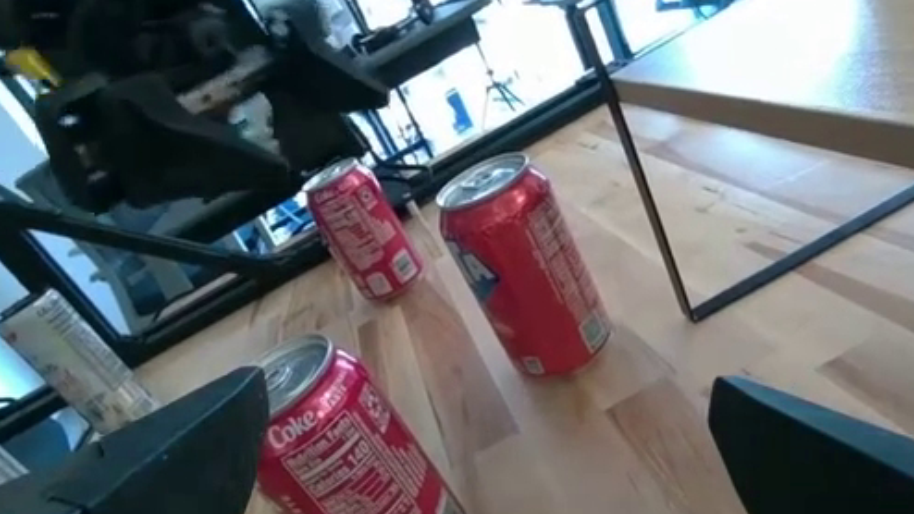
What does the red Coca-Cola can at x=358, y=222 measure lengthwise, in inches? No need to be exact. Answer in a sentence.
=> The longest side of the red Coca-Cola can at x=358, y=222 is approximately 5 inches.
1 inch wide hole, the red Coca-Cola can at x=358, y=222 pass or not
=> no
